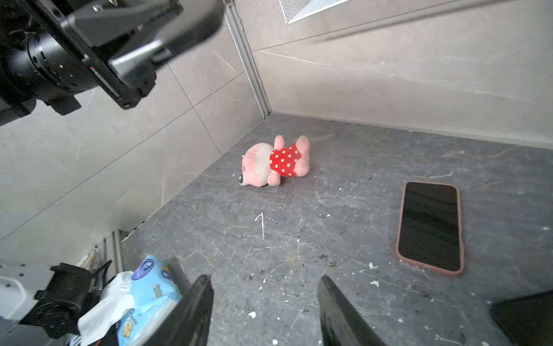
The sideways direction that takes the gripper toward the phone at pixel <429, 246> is right.
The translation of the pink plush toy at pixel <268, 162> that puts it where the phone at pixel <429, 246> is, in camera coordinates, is 0.238 m right, 0.126 m down and 0.202 m back.
